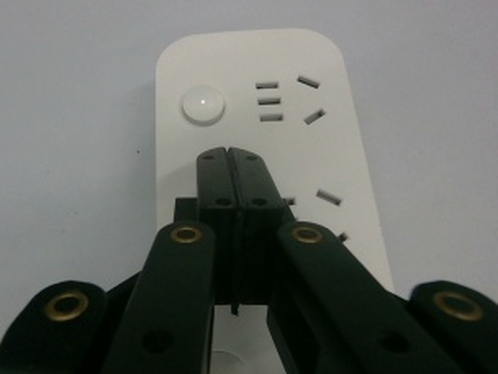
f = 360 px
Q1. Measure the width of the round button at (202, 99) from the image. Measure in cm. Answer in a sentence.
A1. In reality, the round button at (202, 99) is 1.4 centimetres wide.

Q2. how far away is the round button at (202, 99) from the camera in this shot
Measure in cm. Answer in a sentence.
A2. The round button at (202, 99) appears at a camera distance of 12.5 centimetres.

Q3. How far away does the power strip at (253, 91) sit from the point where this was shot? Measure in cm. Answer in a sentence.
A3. Looking through the camera, the power strip at (253, 91) is about 12.7 centimetres away.

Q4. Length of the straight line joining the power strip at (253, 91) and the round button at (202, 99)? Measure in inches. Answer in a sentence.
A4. From the power strip at (253, 91) to the round button at (202, 99) it is 0.7 inches.

